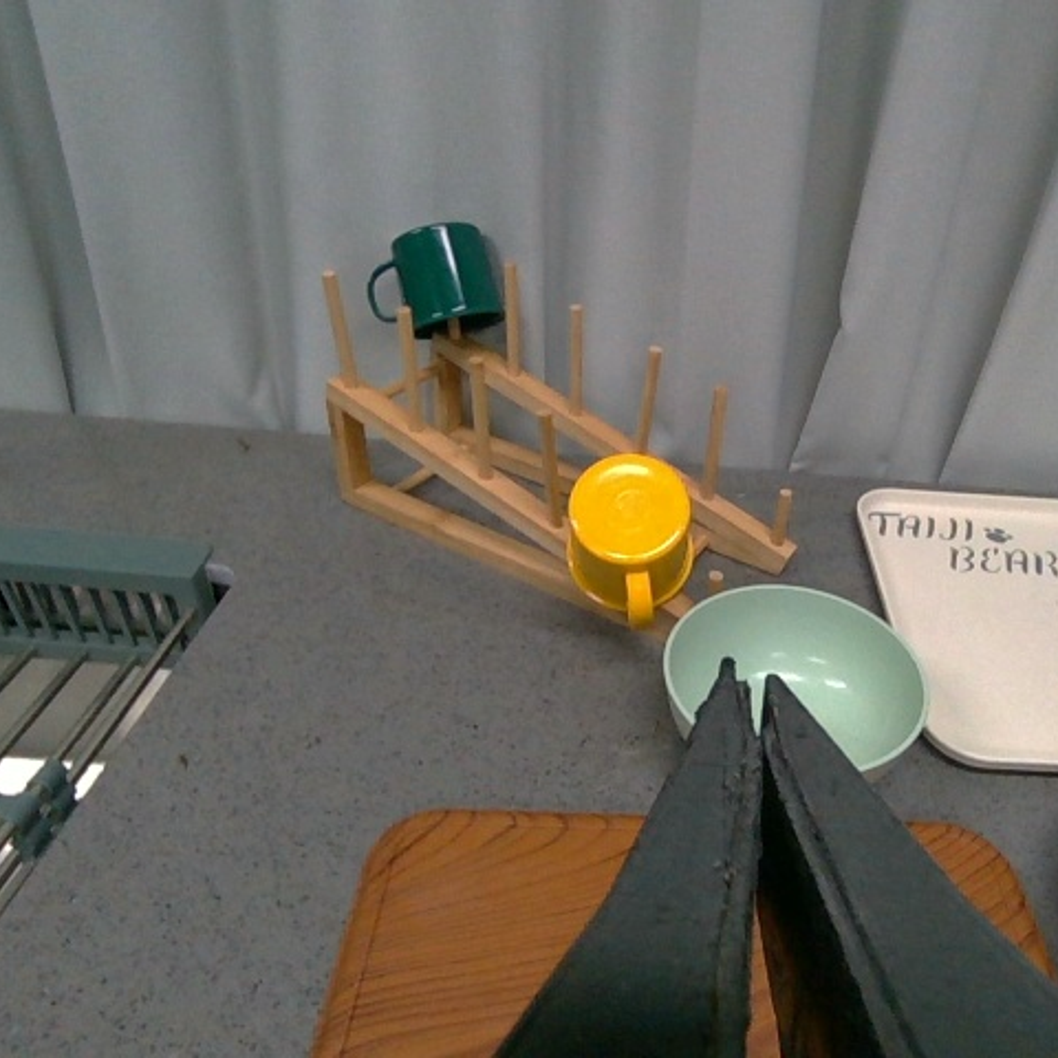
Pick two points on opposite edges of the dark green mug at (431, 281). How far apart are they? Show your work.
Actual size: about 6.9 cm
Endpoints: (422, 228), (439, 324)
Apparent size = sqrt((439 - 422)^2 + (324 - 228)^2) = 97 px
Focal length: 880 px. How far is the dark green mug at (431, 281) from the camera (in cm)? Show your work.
Distance from the camera = focal length * actual size / apparent size = 880 * 6.9 / 97 = 62.6 cm
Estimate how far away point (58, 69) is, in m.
0.579
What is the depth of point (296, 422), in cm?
74.9
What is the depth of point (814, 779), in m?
0.080
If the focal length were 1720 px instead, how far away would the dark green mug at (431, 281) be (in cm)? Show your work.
Distance from the camera = focal length * actual size / apparent size = 1720 * 6.9 / 97 = 122.4 cm
